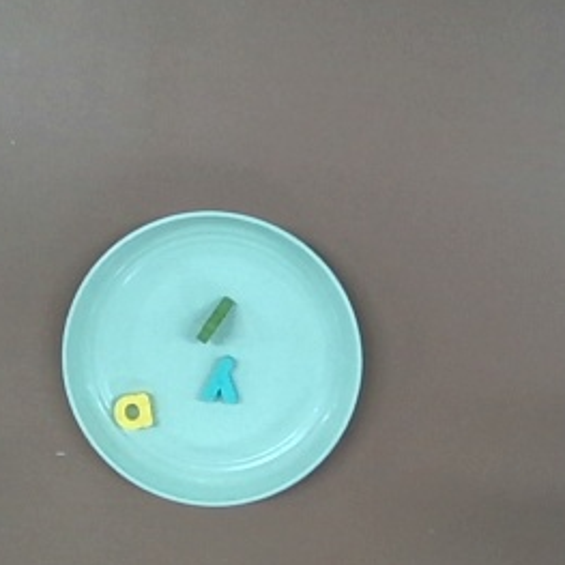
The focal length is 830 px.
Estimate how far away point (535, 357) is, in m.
0.57
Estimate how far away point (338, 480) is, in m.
0.58
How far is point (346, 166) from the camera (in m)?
0.55
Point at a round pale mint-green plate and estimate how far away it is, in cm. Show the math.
Location: (142, 306)
Opposite edges: (106, 254), (316, 463)
Size in the image = sqrt((316 - 106)**2 + (463 - 254)**2) = 296 px
Physical size ~ 19.8 cm
Distance = focal length * physical size / size in the image = 830 * 19.8 / 296 = 55.5 cm
